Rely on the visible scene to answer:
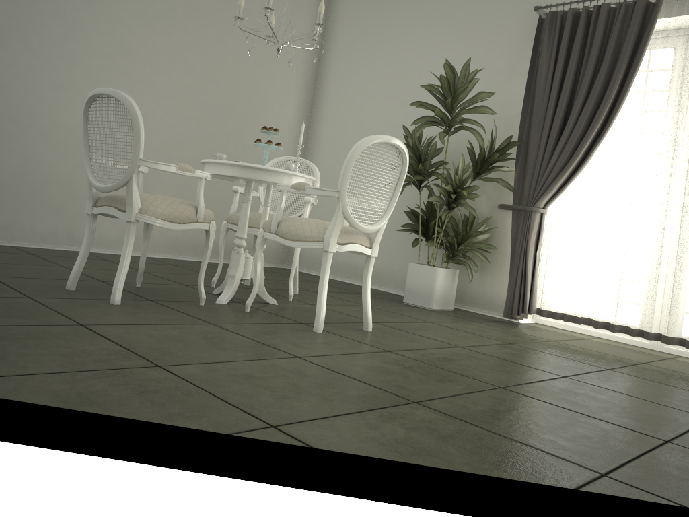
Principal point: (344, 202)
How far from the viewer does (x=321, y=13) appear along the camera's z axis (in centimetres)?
366

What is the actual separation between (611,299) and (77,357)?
387cm

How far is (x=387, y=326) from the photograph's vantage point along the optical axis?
11.7ft

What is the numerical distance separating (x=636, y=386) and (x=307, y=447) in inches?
76.9

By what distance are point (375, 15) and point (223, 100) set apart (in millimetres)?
1955

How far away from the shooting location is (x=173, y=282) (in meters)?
4.13

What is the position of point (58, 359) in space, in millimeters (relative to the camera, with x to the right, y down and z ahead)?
(-887, 487, 1846)

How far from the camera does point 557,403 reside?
227 centimetres

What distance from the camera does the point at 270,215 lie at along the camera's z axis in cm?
420

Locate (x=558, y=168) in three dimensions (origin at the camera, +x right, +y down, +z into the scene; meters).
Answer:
(1.66, -0.26, 4.61)

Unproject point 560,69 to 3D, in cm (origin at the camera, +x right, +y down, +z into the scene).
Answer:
(173, -106, 475)

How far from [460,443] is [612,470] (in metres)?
0.41

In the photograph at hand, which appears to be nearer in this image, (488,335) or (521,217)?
(488,335)

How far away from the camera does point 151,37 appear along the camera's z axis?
5.62 m

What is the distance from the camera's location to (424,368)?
2542 millimetres

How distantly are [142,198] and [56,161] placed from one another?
2478 mm

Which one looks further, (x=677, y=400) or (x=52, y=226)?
(x=52, y=226)

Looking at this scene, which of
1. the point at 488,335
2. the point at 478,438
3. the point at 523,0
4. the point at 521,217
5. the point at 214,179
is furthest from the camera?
the point at 214,179

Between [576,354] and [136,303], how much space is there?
8.51ft

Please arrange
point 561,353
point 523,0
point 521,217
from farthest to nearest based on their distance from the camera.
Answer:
point 523,0 > point 521,217 > point 561,353

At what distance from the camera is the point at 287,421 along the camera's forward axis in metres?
1.59

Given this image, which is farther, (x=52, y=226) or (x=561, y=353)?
(x=52, y=226)

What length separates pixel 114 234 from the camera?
5.50m
